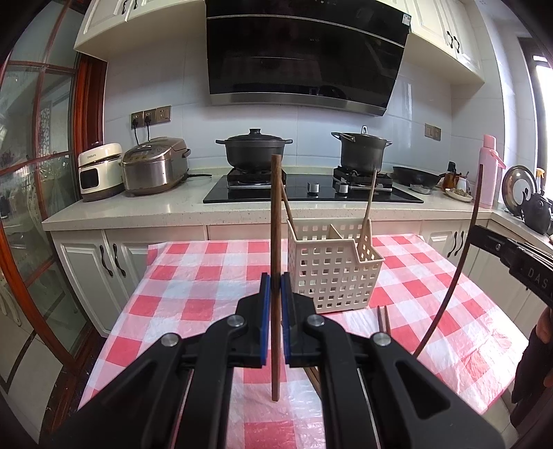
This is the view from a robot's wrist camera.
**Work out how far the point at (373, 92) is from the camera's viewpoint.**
Approx. 84.2cm

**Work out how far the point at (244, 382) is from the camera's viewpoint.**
Approx. 22.2cm

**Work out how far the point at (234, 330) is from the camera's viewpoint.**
Approx. 7.0cm

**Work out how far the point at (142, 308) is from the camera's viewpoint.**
Approx. 32.7cm

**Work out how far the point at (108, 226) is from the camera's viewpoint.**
Approx. 52.5cm

